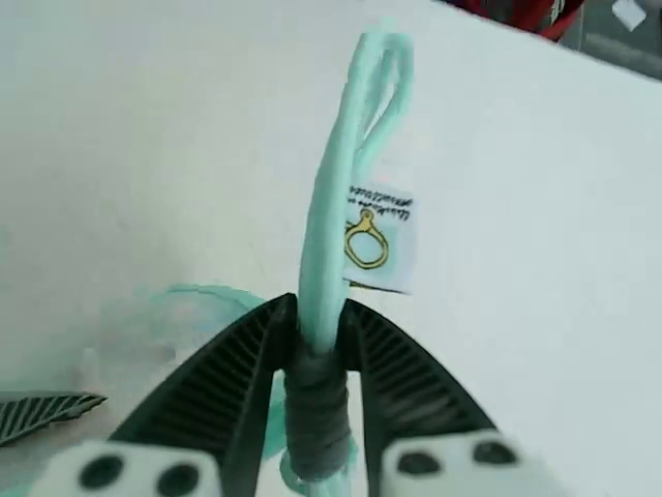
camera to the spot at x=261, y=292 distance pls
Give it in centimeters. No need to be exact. 34 centimeters
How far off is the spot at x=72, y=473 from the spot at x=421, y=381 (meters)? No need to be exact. 0.06 meters
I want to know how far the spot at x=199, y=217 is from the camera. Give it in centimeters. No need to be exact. 34 centimeters
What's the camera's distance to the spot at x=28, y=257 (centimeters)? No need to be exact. 31 centimeters
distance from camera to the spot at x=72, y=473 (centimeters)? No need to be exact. 7 centimeters
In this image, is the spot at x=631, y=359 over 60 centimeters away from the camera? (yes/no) no
